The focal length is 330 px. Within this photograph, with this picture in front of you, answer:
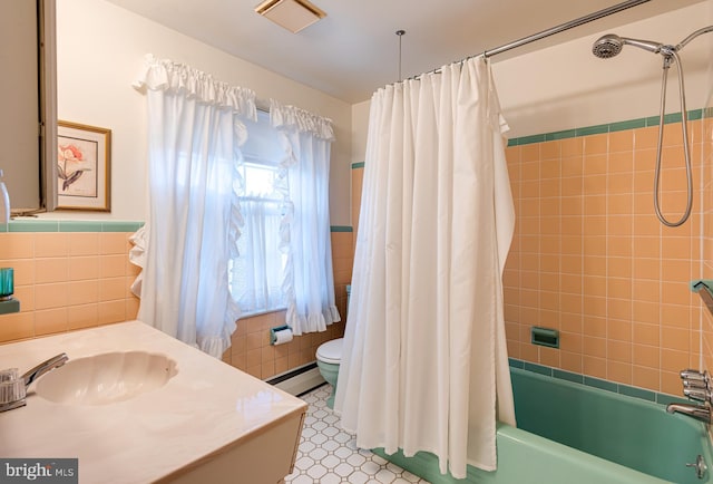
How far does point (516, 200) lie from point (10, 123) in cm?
221

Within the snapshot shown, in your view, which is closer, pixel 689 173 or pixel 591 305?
pixel 689 173

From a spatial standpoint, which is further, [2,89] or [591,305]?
[591,305]

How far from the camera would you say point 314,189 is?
8.01ft

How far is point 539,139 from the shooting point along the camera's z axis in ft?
6.58

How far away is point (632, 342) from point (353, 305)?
4.87 ft

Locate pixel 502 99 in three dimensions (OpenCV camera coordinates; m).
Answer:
(0.96, -0.93, 2.17)

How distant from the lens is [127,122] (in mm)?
1668

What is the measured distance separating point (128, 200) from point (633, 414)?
272 cm

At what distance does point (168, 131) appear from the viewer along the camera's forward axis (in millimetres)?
1724

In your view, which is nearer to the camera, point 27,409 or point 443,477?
point 27,409

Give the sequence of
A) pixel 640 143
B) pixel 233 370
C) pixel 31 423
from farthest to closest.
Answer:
pixel 640 143 → pixel 233 370 → pixel 31 423

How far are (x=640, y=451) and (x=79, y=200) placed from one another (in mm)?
2873

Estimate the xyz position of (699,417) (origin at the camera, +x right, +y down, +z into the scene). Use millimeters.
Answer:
(1243, 636, 1198)

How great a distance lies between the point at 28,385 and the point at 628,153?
2.63m

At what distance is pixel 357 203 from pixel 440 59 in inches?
49.5

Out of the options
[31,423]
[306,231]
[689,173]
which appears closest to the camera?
[31,423]

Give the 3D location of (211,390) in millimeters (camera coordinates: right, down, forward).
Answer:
(-410, 419, 931)

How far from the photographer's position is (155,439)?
2.34 feet

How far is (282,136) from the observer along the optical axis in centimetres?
227

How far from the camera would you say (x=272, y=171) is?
7.61 ft

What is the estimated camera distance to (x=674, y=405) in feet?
4.03

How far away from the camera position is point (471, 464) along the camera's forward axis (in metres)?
1.40
